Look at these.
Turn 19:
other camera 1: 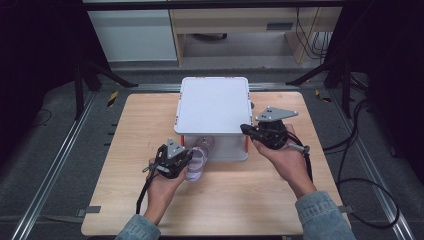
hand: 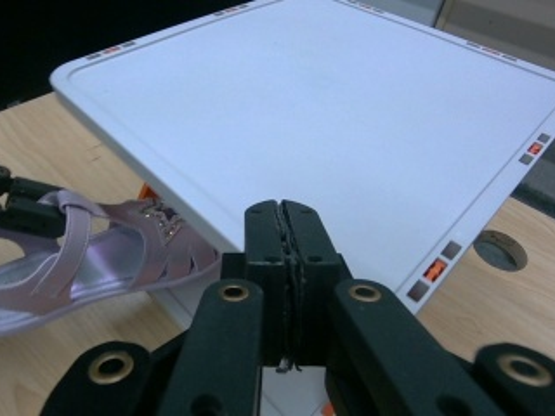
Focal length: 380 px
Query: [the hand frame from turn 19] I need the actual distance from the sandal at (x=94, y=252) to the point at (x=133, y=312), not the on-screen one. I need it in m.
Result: 0.084 metres
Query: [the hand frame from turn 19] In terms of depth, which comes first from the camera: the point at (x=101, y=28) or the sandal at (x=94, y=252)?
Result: the sandal at (x=94, y=252)
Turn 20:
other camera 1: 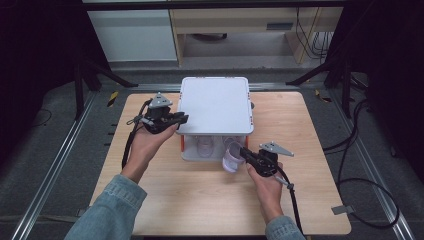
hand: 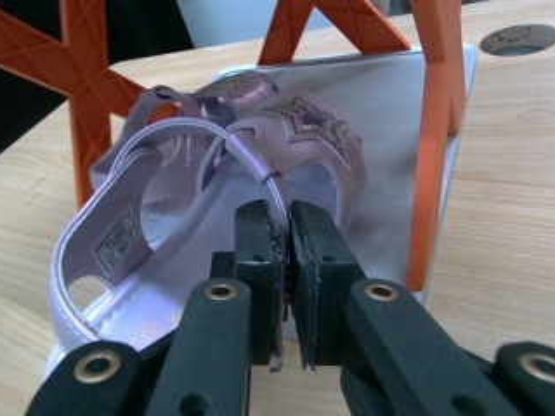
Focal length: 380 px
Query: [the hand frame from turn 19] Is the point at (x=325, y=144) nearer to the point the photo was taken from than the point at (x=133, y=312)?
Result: yes
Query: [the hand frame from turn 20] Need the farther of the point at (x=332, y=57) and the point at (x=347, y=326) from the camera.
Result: the point at (x=332, y=57)
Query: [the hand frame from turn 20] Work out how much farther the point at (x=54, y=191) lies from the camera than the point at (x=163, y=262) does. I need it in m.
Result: 0.175 metres
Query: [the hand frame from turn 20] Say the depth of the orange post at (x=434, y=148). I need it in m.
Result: 0.149 metres
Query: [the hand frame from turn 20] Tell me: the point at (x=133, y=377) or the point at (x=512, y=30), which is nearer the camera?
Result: the point at (x=133, y=377)
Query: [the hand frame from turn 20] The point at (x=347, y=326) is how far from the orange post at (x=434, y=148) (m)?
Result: 0.099 metres
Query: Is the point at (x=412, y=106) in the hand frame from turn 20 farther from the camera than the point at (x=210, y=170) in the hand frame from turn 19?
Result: yes
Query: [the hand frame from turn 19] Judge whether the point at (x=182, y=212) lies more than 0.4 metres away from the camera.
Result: no
